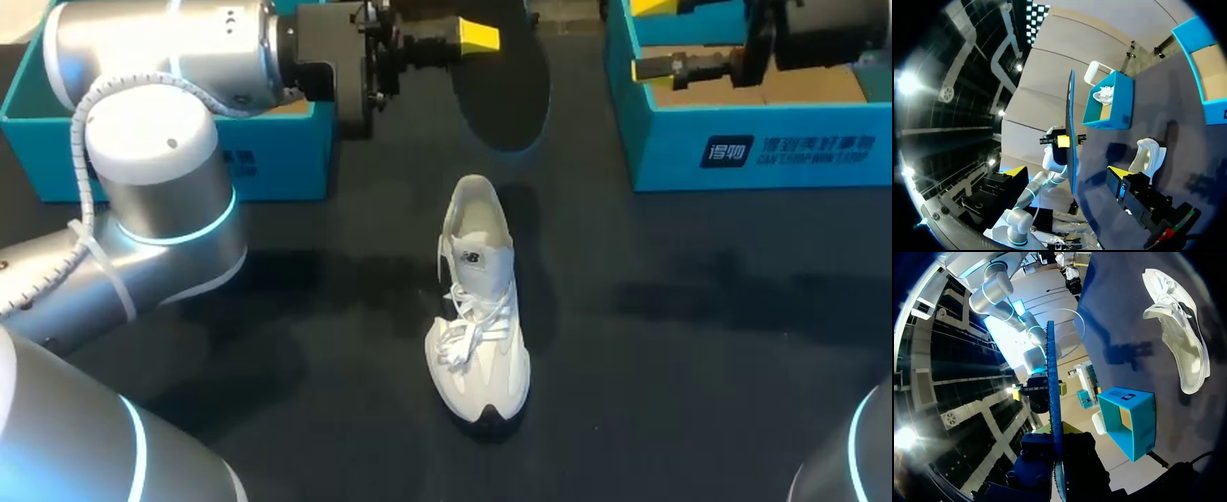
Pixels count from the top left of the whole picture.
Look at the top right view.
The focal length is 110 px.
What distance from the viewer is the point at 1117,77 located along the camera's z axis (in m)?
0.497

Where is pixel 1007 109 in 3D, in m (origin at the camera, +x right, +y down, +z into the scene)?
(-1.012, -0.312, 1.639)

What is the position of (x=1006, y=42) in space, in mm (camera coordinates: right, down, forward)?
(-2612, -3677, 3107)

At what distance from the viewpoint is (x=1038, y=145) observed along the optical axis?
1839 millimetres

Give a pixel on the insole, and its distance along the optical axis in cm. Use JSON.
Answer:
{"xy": [1070, 130], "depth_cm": 20.7}

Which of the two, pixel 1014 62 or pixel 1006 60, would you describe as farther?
pixel 1014 62

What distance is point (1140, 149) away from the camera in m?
0.318

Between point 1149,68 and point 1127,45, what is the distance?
78.27 inches

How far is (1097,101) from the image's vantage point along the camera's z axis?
861mm

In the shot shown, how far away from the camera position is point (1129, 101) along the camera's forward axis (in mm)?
510

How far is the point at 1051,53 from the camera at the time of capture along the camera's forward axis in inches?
65.80

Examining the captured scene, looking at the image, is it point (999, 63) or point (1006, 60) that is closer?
point (999, 63)

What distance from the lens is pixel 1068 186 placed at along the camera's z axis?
215.5 cm

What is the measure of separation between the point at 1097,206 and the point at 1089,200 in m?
0.112

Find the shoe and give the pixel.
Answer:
[1149, 153]

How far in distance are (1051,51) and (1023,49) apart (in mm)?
4068

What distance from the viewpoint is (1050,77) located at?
6.004 ft

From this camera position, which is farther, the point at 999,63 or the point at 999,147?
the point at 999,147

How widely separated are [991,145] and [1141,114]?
6725 mm
